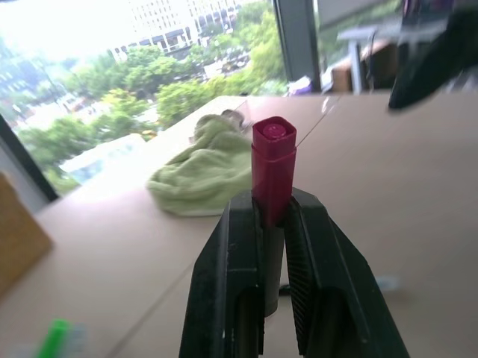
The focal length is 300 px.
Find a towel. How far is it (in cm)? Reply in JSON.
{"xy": [205, 168], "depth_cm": 41.7}
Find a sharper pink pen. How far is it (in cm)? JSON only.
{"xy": [273, 159], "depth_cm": 7.7}
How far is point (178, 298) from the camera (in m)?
0.295
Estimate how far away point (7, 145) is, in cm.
75.5
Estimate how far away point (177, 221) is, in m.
0.410
